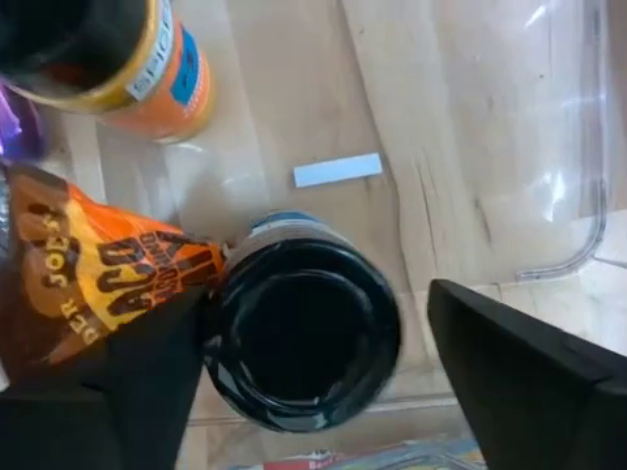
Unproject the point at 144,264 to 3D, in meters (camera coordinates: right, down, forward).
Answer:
(-0.052, 0.009, 0.128)

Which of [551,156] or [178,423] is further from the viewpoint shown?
[551,156]

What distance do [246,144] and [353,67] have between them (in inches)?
2.34

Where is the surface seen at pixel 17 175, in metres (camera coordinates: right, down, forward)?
(-0.068, -0.014, 0.094)

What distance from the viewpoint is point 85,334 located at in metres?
0.10

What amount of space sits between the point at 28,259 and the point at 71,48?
0.152 ft

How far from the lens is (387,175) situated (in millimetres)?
198

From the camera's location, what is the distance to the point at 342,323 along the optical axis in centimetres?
9.3

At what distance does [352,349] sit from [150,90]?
9.0 cm

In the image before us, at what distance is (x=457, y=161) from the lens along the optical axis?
198 millimetres

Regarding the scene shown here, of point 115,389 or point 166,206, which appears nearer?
point 115,389

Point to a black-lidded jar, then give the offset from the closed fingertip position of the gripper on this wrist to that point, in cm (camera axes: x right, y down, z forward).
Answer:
(305, 332), offset (-0.6, 0.3, -1.7)

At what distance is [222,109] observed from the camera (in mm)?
193

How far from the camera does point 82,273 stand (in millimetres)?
104

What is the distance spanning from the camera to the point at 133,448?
6.2 cm

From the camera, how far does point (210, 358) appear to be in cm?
9.3

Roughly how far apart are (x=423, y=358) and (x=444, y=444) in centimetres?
3.8

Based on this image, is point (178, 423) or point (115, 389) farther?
point (178, 423)
